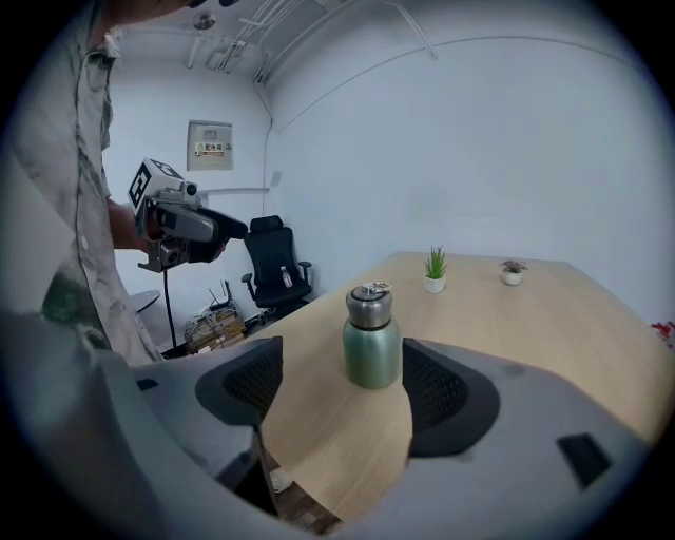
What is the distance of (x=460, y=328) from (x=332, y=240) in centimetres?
121.3

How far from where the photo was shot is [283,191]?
1624 mm

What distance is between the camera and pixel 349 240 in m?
1.267

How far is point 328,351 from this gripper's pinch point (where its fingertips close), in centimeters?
18.7

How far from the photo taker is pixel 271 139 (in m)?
1.490

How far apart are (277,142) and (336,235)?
1.346 meters

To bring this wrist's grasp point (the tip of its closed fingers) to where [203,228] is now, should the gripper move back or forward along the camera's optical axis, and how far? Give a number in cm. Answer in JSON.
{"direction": "forward", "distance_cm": 3.4}

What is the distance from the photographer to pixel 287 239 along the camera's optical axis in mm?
1731

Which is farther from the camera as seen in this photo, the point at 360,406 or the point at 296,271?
the point at 296,271

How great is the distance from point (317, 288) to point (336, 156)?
1.271 m

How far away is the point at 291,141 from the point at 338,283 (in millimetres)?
1528

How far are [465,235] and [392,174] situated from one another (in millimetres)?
575

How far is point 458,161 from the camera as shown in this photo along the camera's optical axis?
65.4 cm

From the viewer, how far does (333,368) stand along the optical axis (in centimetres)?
22.6

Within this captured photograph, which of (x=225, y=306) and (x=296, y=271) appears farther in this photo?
(x=296, y=271)

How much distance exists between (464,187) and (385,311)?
0.941 metres

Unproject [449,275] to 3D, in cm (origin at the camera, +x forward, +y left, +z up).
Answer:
(51.6, -40.5, -3.4)

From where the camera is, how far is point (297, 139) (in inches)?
51.53

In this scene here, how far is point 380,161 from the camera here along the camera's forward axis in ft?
3.056

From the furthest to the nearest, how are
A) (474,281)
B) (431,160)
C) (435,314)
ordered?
(431,160)
(474,281)
(435,314)

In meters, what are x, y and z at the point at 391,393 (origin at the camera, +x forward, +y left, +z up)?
(0.171, -0.069, -0.167)

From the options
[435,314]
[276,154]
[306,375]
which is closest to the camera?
[306,375]

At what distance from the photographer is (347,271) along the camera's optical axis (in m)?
1.369

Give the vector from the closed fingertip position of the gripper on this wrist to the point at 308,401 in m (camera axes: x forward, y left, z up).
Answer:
(0.067, 0.034, -0.127)

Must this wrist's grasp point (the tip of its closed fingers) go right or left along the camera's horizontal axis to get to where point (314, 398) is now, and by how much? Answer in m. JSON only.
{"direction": "left", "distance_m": 0.026}

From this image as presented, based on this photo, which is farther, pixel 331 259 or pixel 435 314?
pixel 331 259

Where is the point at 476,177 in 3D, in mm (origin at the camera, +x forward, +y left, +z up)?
(622, -725, 470)
